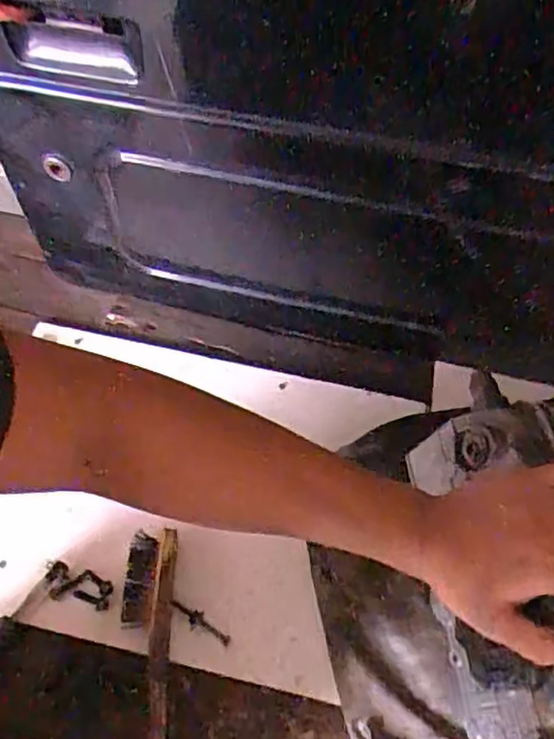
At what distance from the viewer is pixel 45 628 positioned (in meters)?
0.67

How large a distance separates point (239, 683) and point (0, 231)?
0.72m

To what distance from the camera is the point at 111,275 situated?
868 mm

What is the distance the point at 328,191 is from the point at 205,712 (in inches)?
20.81

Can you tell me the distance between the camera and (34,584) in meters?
0.68

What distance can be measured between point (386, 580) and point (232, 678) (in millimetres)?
181

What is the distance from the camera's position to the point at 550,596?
0.37 metres

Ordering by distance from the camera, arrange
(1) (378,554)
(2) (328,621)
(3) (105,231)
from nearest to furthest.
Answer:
(1) (378,554) < (2) (328,621) < (3) (105,231)

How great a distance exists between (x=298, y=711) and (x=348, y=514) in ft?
1.08

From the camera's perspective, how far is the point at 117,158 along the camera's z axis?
0.68m

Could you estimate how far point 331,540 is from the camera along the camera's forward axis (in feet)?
1.36

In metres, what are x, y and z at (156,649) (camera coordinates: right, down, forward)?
(-0.122, 0.283, 0.664)

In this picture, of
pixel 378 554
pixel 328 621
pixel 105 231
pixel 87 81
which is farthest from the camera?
pixel 105 231

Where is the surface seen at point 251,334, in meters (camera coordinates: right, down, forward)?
(-0.034, -0.048, 0.872)

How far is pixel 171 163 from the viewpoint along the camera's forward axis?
2.177 ft

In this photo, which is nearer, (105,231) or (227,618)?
(227,618)

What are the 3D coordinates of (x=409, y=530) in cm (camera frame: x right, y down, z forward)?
(8.3, 10.1, 41.2)

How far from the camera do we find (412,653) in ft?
2.02

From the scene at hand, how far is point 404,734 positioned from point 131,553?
0.32 meters

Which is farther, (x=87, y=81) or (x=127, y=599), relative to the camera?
(x=127, y=599)

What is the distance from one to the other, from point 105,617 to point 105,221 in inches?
17.58

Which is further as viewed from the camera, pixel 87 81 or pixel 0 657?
pixel 0 657

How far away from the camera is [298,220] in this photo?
697mm
